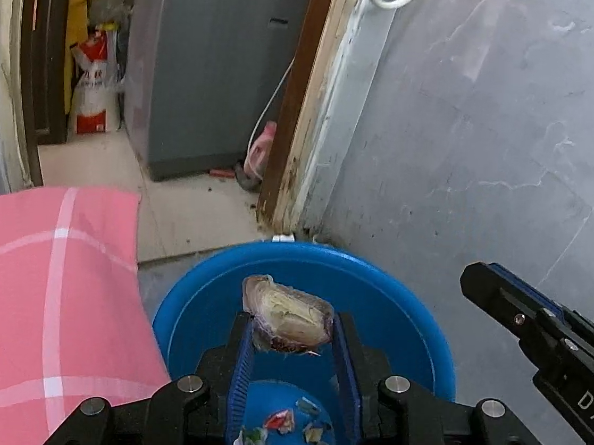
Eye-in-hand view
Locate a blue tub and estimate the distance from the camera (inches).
411,306, 12.6 inches
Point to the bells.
I don't see any bells in this image.
